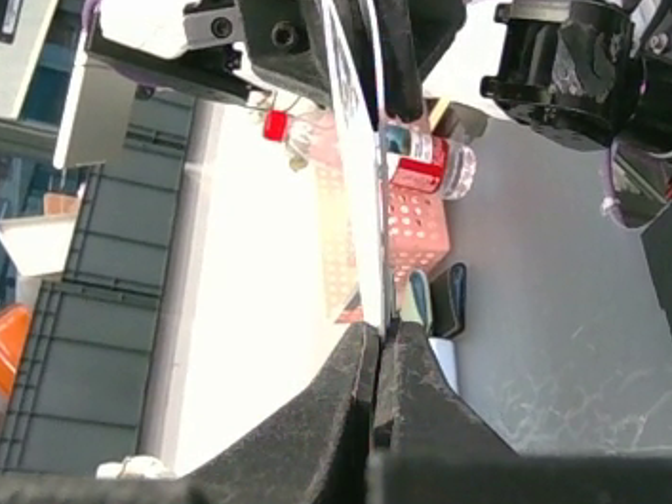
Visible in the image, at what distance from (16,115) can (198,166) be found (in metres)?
0.771

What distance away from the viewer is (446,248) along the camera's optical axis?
2.975ft

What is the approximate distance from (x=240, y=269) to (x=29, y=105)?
43.55 inches

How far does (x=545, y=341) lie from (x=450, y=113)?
1.272 ft

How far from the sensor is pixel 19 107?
10.183ft

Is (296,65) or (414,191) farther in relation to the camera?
(414,191)

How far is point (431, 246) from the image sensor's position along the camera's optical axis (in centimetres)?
90.6

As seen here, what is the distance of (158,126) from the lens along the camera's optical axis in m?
2.861

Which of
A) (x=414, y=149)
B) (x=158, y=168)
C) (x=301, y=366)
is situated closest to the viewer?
(x=414, y=149)

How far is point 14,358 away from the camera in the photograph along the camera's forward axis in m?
2.357

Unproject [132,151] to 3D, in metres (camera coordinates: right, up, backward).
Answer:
(-0.660, 0.333, -2.794)

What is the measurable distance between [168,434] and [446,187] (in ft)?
5.490

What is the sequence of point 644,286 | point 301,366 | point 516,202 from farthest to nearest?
point 301,366
point 516,202
point 644,286

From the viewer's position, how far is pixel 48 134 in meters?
3.092

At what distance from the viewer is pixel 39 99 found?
3.142 m

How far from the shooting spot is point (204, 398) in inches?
95.48

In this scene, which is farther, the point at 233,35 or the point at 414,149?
the point at 414,149

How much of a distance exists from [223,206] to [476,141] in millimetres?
1937

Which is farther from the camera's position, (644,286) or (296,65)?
(644,286)

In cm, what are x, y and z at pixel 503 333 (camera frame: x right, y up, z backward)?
(15.5, -7.5, -74.7)

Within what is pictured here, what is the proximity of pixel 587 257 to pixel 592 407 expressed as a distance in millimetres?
119

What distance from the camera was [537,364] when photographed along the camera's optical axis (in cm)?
67.4

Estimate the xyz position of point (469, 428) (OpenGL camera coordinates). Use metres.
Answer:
(0.015, -0.019, -0.089)
